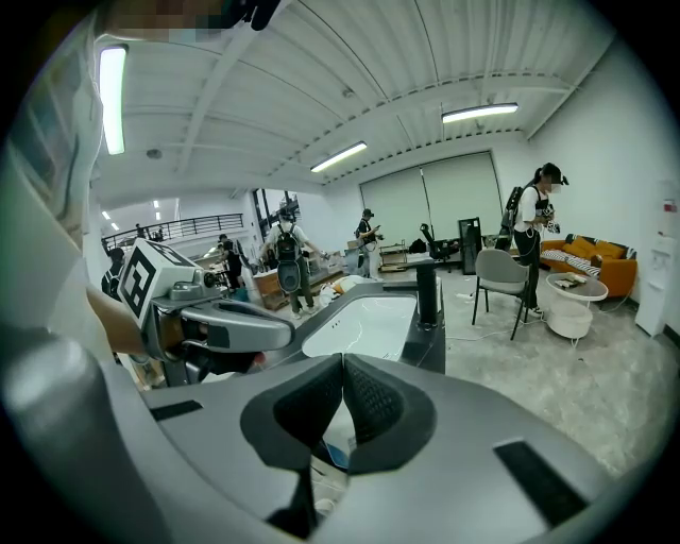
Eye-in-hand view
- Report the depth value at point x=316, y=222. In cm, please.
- Around 504.8cm.
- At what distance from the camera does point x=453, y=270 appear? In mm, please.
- I'd estimate 3202mm.
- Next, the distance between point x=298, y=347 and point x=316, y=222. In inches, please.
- approx 196.6in
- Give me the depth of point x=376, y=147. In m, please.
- That's 3.051m.
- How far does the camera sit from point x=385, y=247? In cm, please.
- Close to 431.7cm.
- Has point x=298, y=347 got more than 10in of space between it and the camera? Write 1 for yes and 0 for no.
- 1
